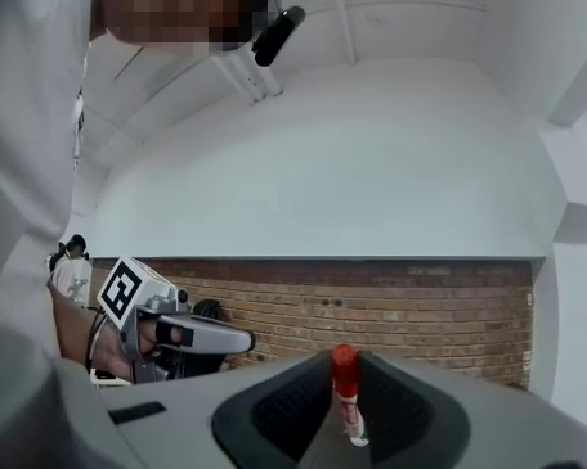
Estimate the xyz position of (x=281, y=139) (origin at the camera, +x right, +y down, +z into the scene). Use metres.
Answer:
(-0.101, -0.646, 1.305)

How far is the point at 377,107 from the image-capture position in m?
1.073

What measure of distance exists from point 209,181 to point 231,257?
2.209 feet

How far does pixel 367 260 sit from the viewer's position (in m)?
0.939

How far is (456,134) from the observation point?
0.797 metres

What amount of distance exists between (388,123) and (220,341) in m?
1.279

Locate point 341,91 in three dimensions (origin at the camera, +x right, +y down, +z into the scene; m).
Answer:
(0.295, -1.056, 1.254)

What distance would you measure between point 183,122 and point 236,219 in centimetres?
191.6

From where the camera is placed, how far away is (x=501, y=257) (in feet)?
1.814

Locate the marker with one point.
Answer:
(346, 396)

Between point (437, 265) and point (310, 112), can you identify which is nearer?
point (437, 265)

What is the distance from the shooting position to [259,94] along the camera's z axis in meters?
1.578

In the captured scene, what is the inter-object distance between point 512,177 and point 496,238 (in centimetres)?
38.6

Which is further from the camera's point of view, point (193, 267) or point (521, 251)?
point (193, 267)

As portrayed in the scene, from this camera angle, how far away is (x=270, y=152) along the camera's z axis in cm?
130.1

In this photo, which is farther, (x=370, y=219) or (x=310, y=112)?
(x=310, y=112)

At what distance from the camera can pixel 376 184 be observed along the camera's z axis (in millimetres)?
908

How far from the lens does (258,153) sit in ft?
4.437
